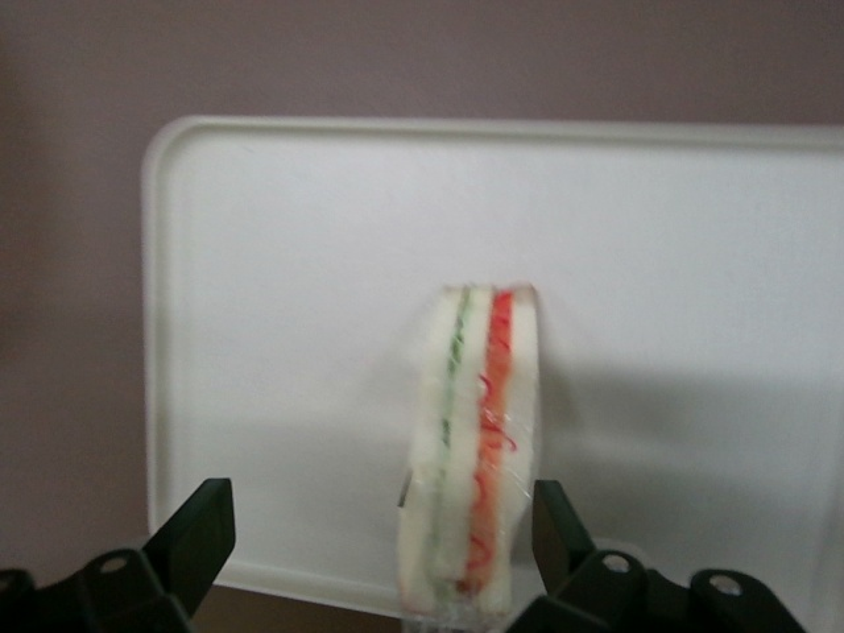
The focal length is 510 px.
To center the tray @ (277, 303) on the gripper's axis, what sideways and vertical motion is required? Report lengths in mm. A rough figure will do. Return JSON. Count right and up as positive.
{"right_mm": -69, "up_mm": 43}
What is the projected distance from the fingertips to the tray @ (277, 303) along the approach direction? Report lengths in mm. A rough figure will do. Return JSON.
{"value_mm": 128}
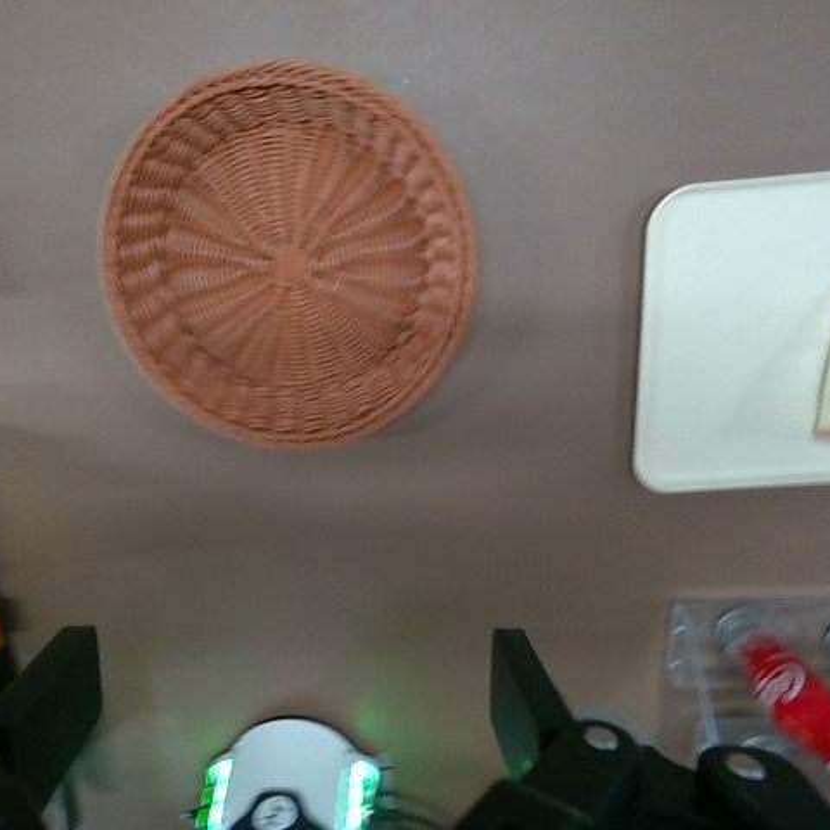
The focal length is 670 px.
To center the basket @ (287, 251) on the gripper's axis, what sideways and vertical motion is required? Report lengths in mm. A rough figure will do. Return JSON. Use signs: + is right and up.
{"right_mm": -37, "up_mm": 127}
What is the projected distance from the fingertips to the basket along the approach direction? Report lengths in mm. A rough figure will do. Return JSON.
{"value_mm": 413}
